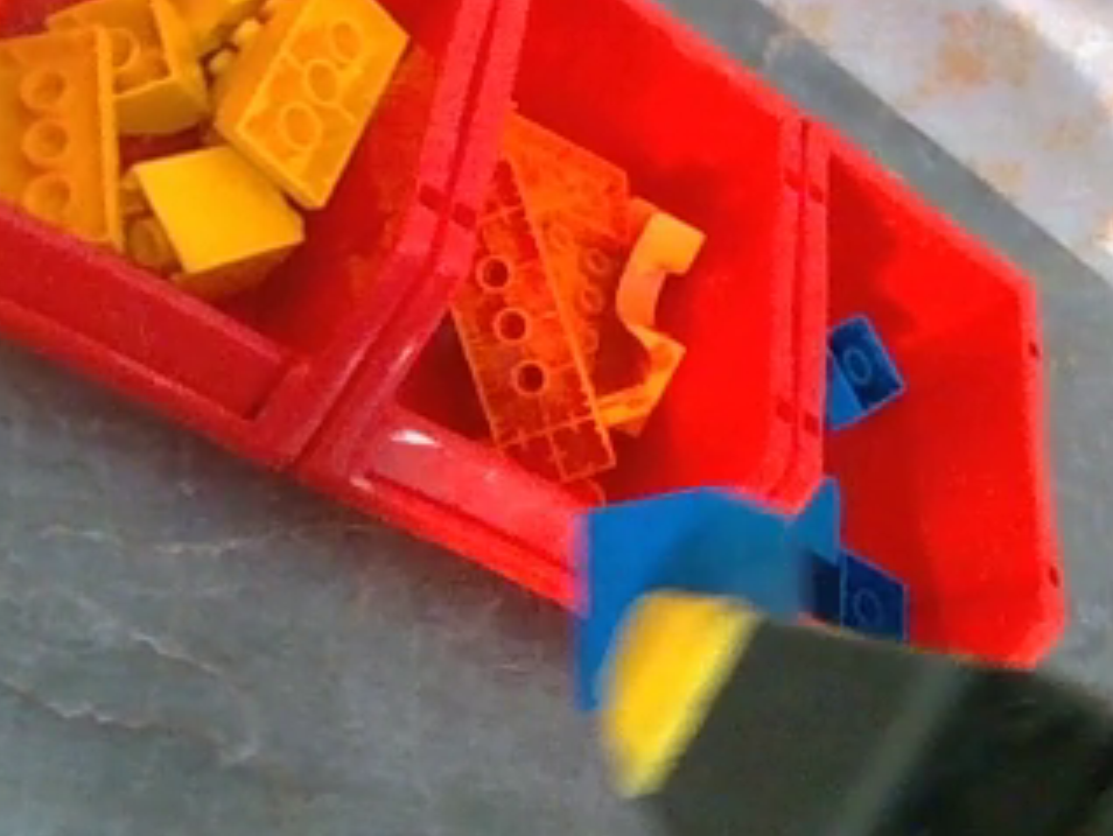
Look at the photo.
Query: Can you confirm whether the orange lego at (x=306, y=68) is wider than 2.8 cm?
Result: yes
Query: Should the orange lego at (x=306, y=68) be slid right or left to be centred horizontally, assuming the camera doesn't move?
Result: right
